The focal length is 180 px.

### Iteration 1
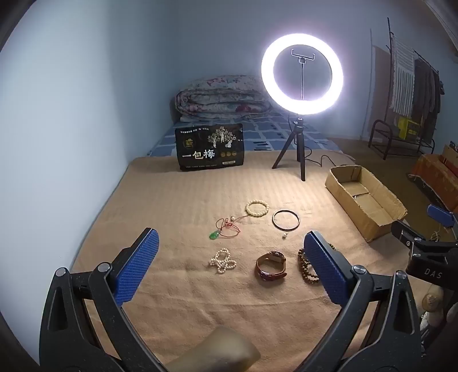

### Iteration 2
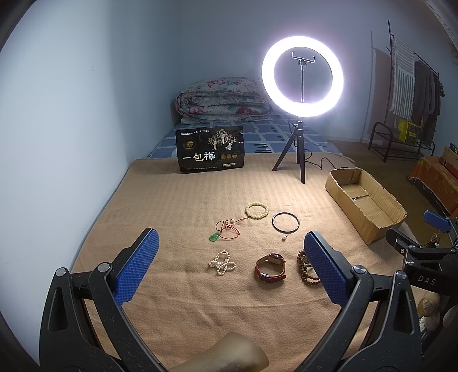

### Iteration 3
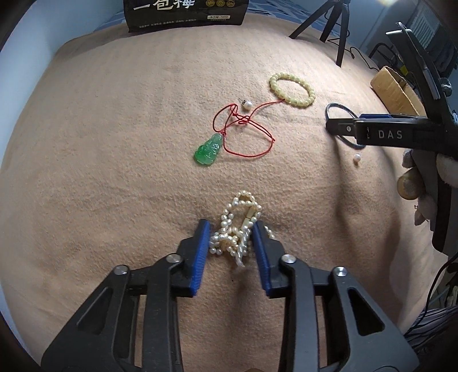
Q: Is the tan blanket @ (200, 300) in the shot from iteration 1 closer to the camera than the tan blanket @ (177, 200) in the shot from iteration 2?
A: yes
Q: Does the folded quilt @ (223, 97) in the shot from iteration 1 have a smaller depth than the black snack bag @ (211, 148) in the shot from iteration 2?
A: no
